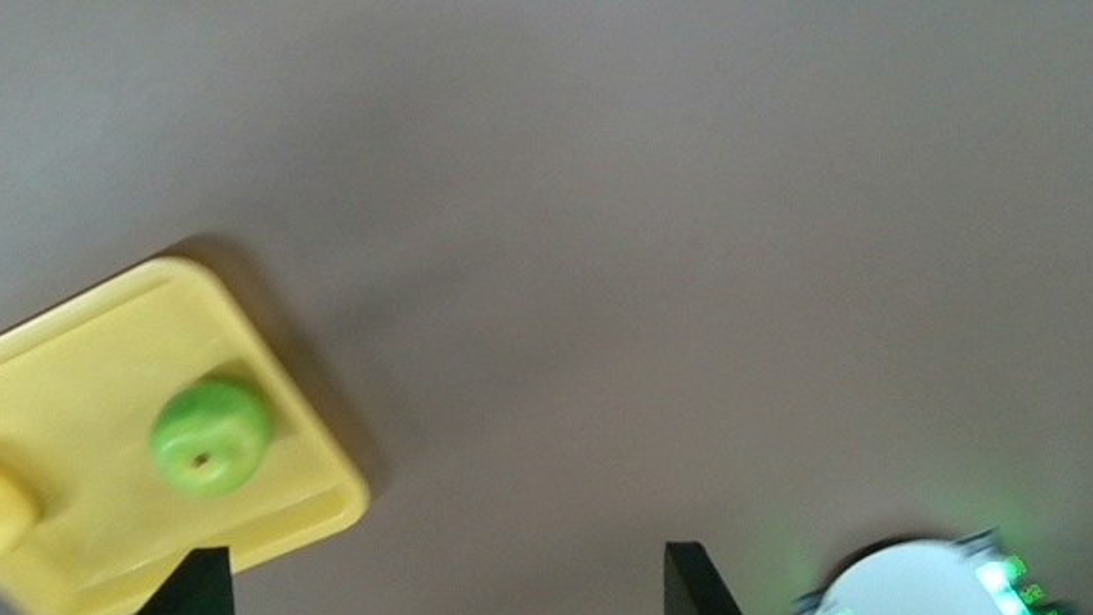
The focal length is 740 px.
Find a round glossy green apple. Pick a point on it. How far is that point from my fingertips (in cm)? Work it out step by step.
Where the fingertips would meet: at (449, 559), depth: about 16.4 cm
Round glossy green apple: at (213, 431), depth: about 50.5 cm
Forward = object depth - fingertip depth = 50.5 - 16.4 = 34.1 cm
Right of the fingertips: about -18.5 cm
Down from the fingertips: about 3.7 cm
Distance = sqrt(forward^2 + right^2 + down^2) = sqrt(34.1^2 + (-18.5)^2 + 3.7^2) = 39.0 cm
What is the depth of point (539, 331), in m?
0.55
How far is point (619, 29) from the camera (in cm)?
45.9
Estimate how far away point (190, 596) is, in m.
0.13
